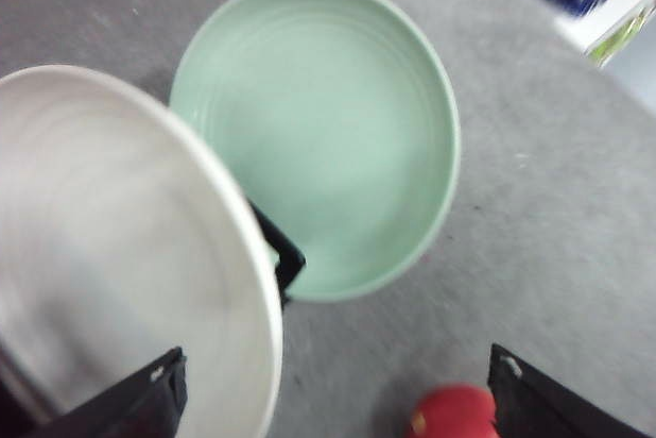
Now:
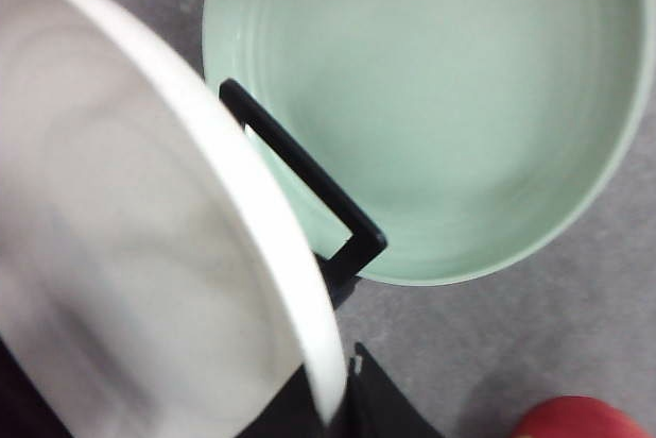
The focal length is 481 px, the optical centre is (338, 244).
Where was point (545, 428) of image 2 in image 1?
[431, 405]
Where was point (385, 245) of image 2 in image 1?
[306, 262]
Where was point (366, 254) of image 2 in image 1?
[290, 273]
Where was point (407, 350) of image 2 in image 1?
[327, 358]
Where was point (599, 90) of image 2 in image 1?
[439, 154]
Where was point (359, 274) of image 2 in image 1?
[286, 292]
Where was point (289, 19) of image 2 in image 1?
[233, 107]
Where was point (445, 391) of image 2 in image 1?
[358, 391]
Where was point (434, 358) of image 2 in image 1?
[349, 365]
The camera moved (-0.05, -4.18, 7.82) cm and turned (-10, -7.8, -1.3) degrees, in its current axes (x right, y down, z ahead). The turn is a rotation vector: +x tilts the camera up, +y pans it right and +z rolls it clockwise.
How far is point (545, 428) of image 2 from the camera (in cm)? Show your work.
In image 1: (431, 405)
Lens distortion: small
With the camera's turn undone = (431, 405) rotated by (10, 7.8, 1.3) degrees = (493, 323)
Disparity in y = 323 − 428 = -105 px
Pixels from centre = 323 − 244 = 79 px
Depth = (focal length × move down − pixels from centre × move ahead) / disparity = (481 × (-4.18) − 79 × 7.82) / (-105) = (-2010.58 − 617.78) / (-105) = -2628.36 / (-105) = 25.0 cm
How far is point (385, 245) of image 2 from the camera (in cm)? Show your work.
In image 1: (306, 262)
Lens distortion: small
With the camera's turn undone = (306, 262) rotated by (10, 7.8, 1.3) degrees = (372, 178)
Disparity in y = 178 − 245 = -67 px
Pixels from centre = 178 − 244 = -66 px
Depth = (focal length × move down − pixels from centre × move ahead) / disparity = (481 × (-4.18) − (-66) × 7.82) / (-67) = (-2010.58 − (-516.12)) / (-67) = -1494.46 / (-67) = 22.3 cm
